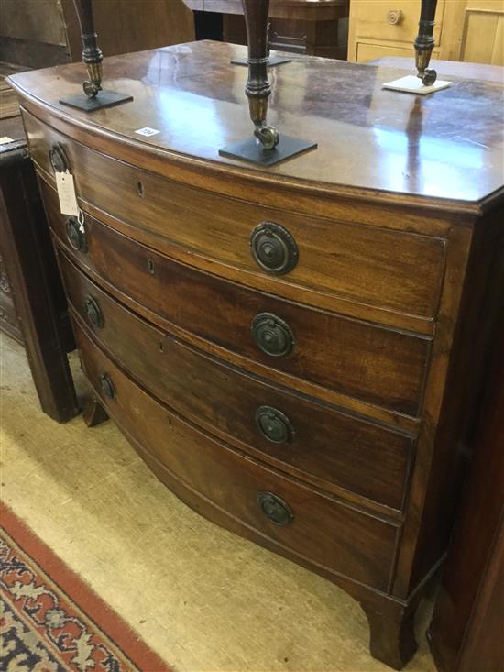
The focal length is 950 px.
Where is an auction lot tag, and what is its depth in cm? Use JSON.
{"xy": [67, 193], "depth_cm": 151.7}
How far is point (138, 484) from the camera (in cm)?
191.2
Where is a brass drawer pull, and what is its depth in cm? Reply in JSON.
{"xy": [273, 248], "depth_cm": 117.7}
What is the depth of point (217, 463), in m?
1.512
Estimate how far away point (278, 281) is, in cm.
120.6
